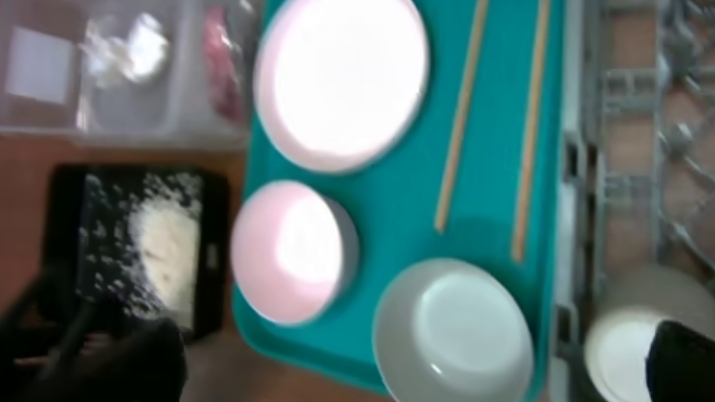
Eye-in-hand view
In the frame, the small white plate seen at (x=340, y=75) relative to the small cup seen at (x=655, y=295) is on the left.
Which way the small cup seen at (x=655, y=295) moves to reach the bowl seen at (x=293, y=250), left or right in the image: left.
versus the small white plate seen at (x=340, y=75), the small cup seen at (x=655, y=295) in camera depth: closer
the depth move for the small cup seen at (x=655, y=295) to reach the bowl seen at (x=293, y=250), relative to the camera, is farther
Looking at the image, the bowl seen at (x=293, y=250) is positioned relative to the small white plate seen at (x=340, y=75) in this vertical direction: down.
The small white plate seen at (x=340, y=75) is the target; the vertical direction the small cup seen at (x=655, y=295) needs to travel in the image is up.
